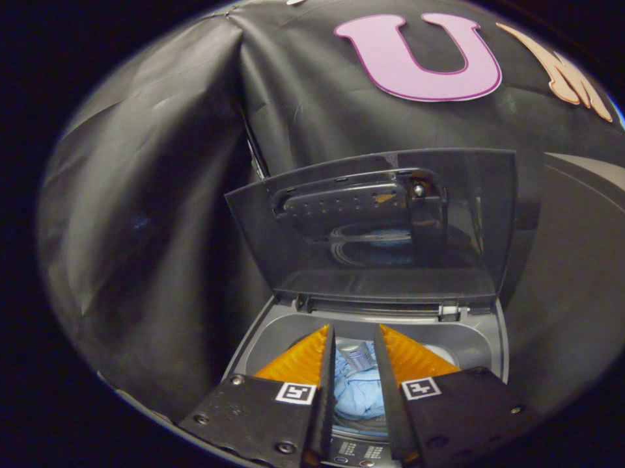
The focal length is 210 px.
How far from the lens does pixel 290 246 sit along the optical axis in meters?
0.274

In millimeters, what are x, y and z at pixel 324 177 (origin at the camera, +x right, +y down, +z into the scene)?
(10, -63, 198)

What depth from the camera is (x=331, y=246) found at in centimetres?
24.7

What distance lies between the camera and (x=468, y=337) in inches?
7.11

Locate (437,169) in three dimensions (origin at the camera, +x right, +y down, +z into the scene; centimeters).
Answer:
(10.3, -6.5, 15.1)

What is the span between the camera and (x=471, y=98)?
0.699ft

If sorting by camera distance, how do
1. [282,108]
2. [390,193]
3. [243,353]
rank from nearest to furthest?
[390,193] → [243,353] → [282,108]

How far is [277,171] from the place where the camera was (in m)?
0.458

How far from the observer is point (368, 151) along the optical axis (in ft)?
1.220

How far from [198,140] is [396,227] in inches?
15.83

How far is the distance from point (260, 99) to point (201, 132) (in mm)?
148

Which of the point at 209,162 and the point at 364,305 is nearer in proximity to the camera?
the point at 364,305

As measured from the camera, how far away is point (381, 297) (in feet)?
0.846

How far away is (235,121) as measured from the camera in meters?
0.394

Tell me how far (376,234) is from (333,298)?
13.9cm

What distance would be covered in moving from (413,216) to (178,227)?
0.367 meters

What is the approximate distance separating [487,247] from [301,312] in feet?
0.920

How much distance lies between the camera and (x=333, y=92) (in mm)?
326

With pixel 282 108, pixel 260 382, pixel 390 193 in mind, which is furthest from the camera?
pixel 282 108

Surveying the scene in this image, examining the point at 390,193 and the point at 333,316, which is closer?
the point at 390,193

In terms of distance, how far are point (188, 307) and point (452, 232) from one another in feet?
1.384

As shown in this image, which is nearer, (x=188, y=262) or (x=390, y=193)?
(x=390, y=193)

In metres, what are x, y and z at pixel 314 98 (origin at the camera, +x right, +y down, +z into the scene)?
(-0.014, -0.309, 0.344)
